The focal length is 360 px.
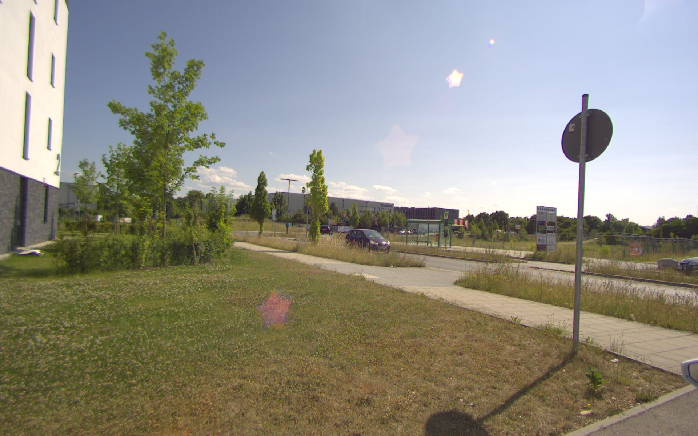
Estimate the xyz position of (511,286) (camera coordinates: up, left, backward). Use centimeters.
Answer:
(-160, -407, -910)

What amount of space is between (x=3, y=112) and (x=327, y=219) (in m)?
67.6

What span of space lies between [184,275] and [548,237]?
2413 centimetres

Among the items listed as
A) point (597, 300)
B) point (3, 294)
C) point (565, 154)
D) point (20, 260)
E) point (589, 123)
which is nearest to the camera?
point (589, 123)

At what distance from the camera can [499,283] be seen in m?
9.33

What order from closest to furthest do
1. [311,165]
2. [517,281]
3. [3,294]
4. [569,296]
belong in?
[3,294]
[569,296]
[517,281]
[311,165]

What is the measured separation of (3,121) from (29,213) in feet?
17.4

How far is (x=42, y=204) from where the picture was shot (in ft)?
61.1

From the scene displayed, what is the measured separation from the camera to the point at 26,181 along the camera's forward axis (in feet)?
50.8

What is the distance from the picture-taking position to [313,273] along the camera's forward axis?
9227 millimetres

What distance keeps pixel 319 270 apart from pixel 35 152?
52.2 ft

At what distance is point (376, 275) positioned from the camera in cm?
1034

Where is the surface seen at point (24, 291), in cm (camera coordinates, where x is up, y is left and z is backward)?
(-115, 551, -604)

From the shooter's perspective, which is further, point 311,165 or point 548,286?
point 311,165

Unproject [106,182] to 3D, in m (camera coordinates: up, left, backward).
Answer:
(2.76, 18.71, -27.29)

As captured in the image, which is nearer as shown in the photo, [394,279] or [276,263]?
[394,279]

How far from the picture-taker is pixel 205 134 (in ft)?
36.9

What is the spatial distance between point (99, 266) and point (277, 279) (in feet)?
15.0

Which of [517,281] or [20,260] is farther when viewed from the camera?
[20,260]

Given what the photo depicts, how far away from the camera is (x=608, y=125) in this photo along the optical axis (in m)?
3.96

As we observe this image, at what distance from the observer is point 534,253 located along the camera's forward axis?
78.1 feet

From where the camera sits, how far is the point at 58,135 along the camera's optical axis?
21.2 meters

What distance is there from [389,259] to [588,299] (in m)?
8.13
